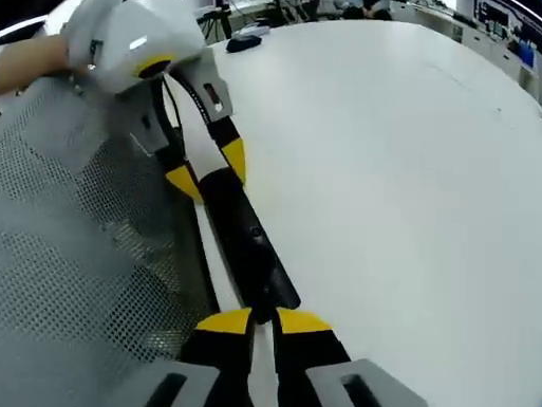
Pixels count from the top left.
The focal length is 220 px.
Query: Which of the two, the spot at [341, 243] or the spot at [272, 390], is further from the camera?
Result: the spot at [341, 243]
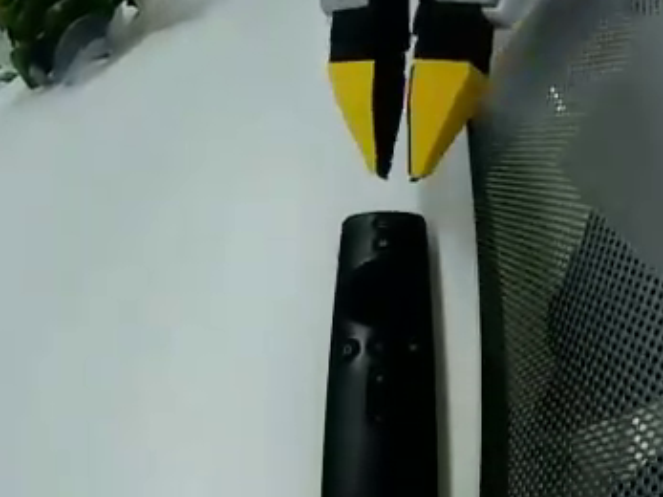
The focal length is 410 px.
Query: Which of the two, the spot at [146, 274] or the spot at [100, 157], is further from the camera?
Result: the spot at [100, 157]
